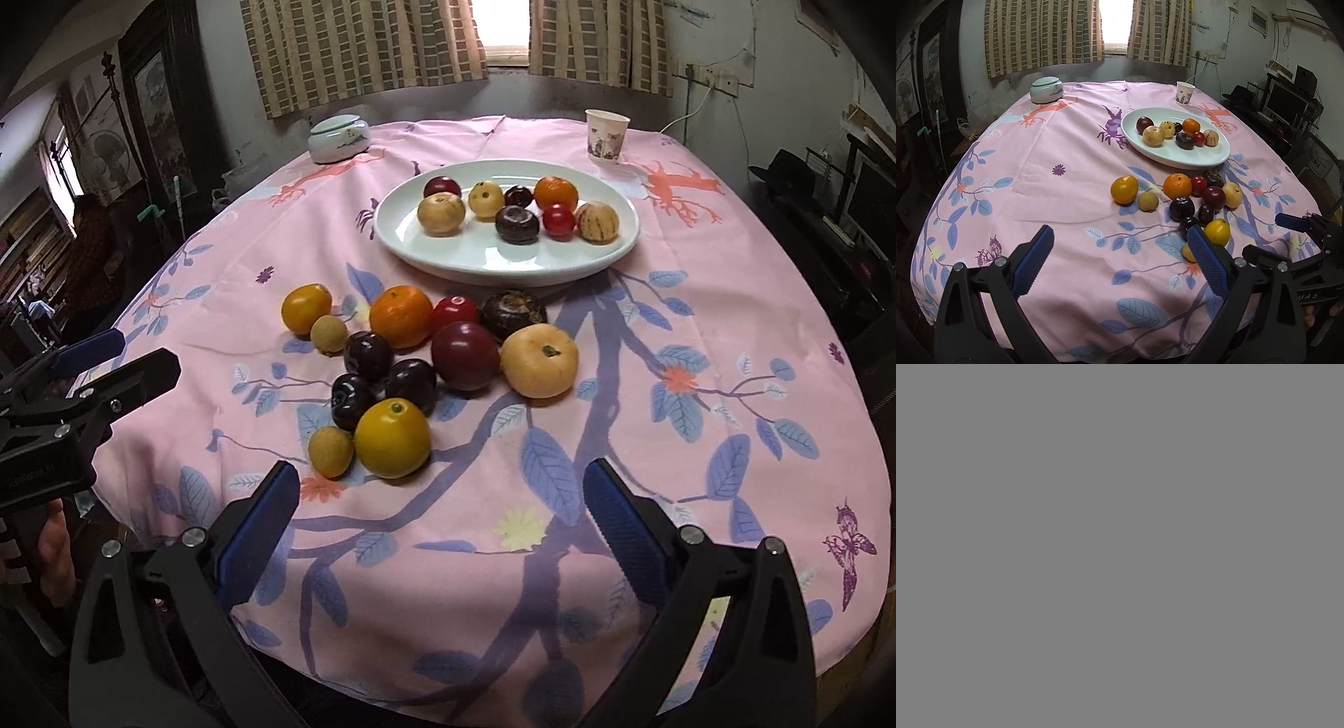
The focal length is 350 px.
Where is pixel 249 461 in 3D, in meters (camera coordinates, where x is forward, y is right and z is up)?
(0.178, -0.117, -0.057)

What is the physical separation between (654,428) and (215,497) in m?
0.26

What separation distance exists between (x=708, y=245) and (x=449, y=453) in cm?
33.6

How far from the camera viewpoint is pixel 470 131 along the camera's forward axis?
58.6 cm

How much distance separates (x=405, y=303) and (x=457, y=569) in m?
0.16

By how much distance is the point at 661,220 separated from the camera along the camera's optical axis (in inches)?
12.03

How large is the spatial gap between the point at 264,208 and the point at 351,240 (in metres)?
0.27

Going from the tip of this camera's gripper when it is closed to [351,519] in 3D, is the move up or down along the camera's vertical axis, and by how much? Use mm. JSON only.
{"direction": "down", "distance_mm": 40}

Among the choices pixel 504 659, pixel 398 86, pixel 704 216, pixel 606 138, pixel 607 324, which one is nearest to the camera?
pixel 504 659

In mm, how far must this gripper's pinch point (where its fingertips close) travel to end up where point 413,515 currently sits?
50

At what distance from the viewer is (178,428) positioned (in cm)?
20.8

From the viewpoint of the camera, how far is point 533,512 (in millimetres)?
155

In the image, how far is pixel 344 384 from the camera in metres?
0.19

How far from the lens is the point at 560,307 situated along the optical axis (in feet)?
0.80

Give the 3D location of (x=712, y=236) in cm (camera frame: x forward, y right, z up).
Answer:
(27.6, 29.9, 14.5)

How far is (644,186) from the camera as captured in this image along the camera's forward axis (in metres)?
0.35

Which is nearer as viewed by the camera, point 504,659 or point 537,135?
point 504,659

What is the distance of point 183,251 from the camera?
16.36 inches

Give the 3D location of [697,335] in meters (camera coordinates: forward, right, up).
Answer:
(0.207, 0.190, 0.023)

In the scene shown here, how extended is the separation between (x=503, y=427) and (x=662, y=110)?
4.265 ft

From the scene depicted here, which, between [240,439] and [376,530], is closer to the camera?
[376,530]

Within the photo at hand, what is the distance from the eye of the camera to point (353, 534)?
0.14 m

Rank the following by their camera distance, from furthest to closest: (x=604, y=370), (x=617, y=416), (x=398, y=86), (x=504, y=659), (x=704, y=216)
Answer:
(x=398, y=86) > (x=704, y=216) > (x=604, y=370) > (x=617, y=416) > (x=504, y=659)

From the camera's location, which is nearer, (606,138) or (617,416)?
(617,416)

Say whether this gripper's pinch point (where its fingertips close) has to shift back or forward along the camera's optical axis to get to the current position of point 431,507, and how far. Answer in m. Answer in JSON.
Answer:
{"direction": "forward", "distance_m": 0.031}

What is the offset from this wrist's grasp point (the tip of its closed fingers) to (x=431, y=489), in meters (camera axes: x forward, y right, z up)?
(0.038, -0.007, -0.025)

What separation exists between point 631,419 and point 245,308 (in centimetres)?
34.2
